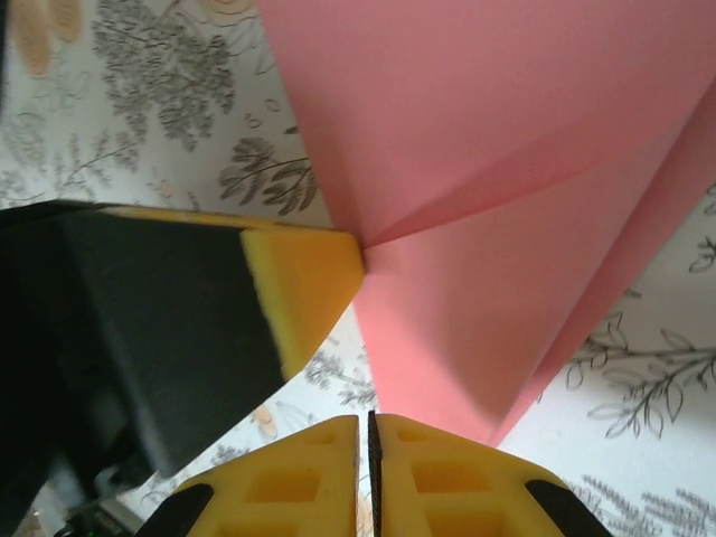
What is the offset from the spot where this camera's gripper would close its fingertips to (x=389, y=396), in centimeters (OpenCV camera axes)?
(0.8, 0.4, 4.3)

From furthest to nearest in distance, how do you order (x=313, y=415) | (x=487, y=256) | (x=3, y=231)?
1. (x=313, y=415)
2. (x=487, y=256)
3. (x=3, y=231)

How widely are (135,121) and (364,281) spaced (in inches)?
4.76

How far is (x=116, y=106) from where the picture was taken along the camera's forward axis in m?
0.180

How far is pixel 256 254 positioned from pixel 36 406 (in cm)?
5.2

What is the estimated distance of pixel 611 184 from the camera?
0.083m

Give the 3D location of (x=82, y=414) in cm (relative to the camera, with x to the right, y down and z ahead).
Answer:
(-5.7, 3.0, 8.9)

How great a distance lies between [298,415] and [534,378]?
0.096 metres

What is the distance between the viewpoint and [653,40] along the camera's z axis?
7.4cm

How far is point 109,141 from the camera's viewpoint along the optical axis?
192 millimetres

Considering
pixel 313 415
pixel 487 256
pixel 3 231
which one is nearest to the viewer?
pixel 3 231

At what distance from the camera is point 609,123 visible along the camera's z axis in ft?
0.267

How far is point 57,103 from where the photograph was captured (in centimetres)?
20.9

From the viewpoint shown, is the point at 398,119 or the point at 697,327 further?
the point at 398,119

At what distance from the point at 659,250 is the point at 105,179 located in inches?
8.56

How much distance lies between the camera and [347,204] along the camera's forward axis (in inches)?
4.87

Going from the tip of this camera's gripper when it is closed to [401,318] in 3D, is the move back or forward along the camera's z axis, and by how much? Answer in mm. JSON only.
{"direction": "forward", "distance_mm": 29}

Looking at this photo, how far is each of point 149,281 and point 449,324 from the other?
7.1 cm

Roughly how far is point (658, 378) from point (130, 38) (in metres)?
0.196

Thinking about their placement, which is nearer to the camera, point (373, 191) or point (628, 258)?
point (628, 258)

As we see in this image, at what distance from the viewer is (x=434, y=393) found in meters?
0.124

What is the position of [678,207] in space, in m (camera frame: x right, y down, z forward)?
(0.058, -0.011, 0.079)

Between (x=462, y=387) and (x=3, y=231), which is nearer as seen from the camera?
(x=3, y=231)

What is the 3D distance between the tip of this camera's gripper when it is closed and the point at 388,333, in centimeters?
3.8

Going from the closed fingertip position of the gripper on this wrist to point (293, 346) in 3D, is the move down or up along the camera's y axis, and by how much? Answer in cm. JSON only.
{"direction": "up", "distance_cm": 1.9}

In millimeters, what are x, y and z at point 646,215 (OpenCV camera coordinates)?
(54, -10, 82)

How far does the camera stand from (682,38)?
72mm
